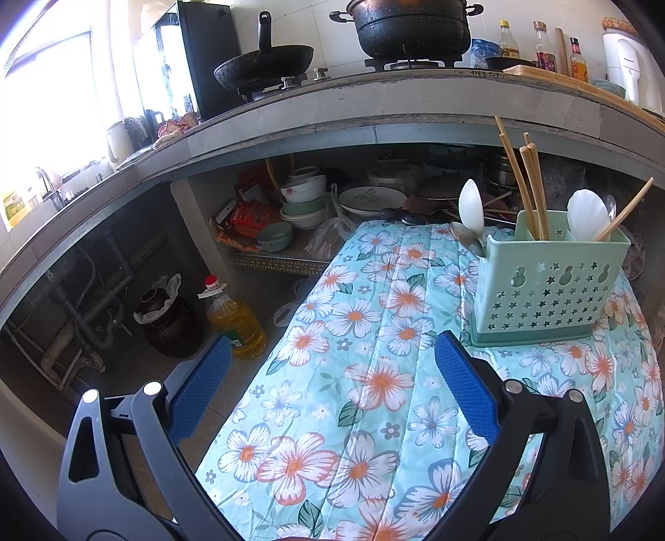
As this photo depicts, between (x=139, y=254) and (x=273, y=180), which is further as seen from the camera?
(x=139, y=254)

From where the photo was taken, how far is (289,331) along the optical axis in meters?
0.325

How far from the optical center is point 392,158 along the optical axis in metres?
0.788

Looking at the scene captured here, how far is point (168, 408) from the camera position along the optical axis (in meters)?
0.061

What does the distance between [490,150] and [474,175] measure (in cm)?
11.4

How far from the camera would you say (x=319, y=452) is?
7.23 inches

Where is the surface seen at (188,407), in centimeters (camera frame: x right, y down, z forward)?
(-5.2, 5.1, 7.0)

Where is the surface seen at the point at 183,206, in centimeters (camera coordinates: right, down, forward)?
(-49.2, -19.0, 71.0)

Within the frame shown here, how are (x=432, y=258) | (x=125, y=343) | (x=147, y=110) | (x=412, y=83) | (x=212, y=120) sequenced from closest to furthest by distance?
(x=412, y=83)
(x=432, y=258)
(x=212, y=120)
(x=147, y=110)
(x=125, y=343)

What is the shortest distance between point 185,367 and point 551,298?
0.300 meters

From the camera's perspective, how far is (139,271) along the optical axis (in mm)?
1048

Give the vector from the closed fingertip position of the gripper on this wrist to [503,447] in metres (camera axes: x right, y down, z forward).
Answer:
(0.038, 0.007, -0.094)

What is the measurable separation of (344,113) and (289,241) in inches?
17.91

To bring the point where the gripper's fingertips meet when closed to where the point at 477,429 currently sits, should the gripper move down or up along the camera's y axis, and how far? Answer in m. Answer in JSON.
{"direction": "down", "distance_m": 0.017}

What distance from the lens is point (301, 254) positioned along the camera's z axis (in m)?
0.703

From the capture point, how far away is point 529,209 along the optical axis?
0.180m

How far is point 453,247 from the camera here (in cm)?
39.2

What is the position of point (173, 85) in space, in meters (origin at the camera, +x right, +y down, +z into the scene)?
(-0.792, -0.878, 0.834)

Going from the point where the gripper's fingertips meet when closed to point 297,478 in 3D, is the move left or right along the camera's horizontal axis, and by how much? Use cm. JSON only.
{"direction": "left", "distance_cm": 3.2}

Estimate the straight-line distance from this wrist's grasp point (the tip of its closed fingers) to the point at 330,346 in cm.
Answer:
16.6

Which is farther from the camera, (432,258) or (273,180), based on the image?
(273,180)

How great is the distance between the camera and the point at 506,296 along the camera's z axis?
0.207 meters

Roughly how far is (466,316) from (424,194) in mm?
405

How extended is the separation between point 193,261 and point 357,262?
1.201m

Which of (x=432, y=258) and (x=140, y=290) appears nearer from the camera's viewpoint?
(x=432, y=258)

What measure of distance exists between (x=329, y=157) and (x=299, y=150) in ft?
1.960

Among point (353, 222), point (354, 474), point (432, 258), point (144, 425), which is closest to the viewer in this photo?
point (144, 425)
